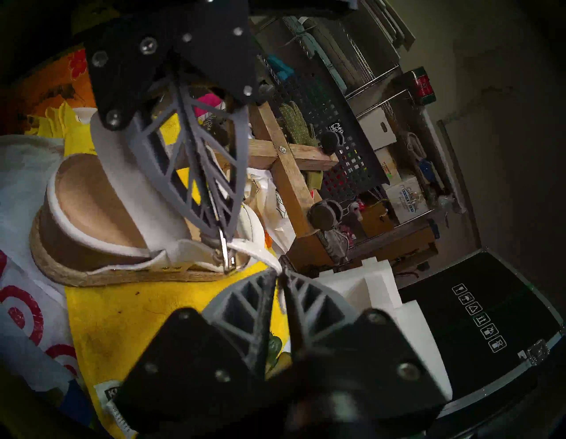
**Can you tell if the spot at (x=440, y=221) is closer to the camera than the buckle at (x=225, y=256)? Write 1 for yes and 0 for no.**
0

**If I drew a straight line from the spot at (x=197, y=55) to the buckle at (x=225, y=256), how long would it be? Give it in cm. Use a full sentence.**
The distance from the spot at (x=197, y=55) to the buckle at (x=225, y=256) is 9.5 centimetres.

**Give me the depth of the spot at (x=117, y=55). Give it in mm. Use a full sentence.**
The distance from the camera to the spot at (x=117, y=55) is 60 millimetres.

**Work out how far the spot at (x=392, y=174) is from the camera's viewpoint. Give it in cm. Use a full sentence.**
The estimated depth of the spot at (x=392, y=174) from the camera is 201.6 centimetres.

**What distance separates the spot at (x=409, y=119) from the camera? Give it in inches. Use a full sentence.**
The spot at (x=409, y=119) is at a depth of 75.5 inches.

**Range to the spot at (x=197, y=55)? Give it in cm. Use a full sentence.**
The camera sees the spot at (x=197, y=55) at a depth of 7.0 centimetres.

